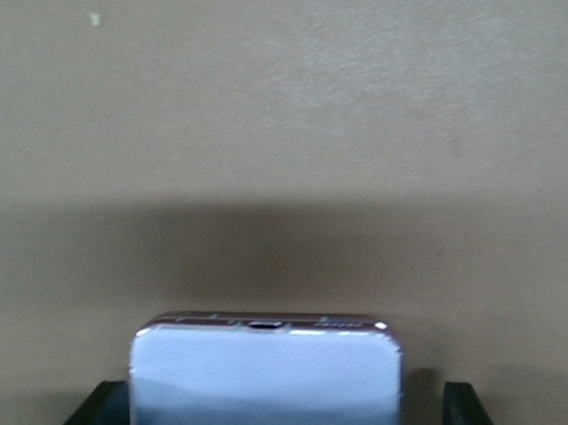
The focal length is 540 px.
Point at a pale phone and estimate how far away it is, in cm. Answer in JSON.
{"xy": [266, 414], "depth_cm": 14.3}
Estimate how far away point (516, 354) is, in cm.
15.8
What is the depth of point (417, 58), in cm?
15.1
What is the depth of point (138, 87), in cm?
15.2
